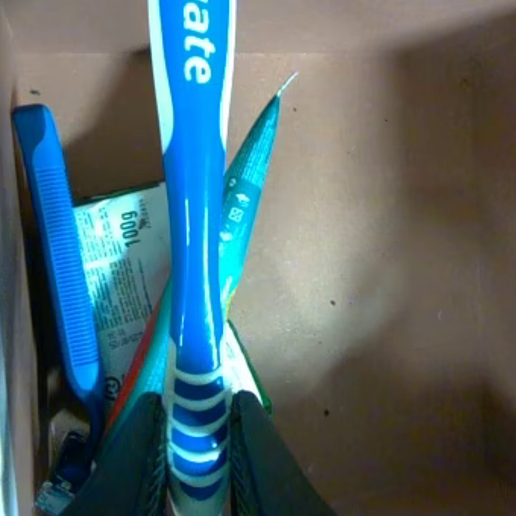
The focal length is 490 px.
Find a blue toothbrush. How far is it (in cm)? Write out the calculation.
Position in the image: (35, 126)
Edges: (37, 105), (89, 461)
Size in pixels = √((89 - 37)² + (461 - 105)²) = 360 px
Actual size ≈ 10.5 cm
Distance = focal length · actual size / size in pixels = 490 · 10.5 / 360 = 14.3 cm
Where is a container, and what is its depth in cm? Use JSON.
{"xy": [460, 311], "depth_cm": 21.9}
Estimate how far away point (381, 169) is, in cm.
20.8
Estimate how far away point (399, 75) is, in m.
0.21
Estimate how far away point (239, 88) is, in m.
0.19
